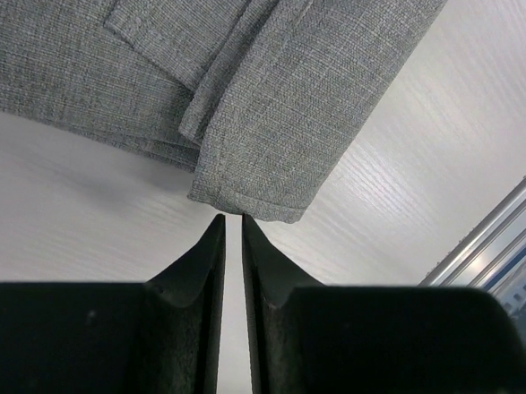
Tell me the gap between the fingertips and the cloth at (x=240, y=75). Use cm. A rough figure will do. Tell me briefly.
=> The Euclidean distance from the gripper fingertips to the cloth at (x=240, y=75) is 6 cm.
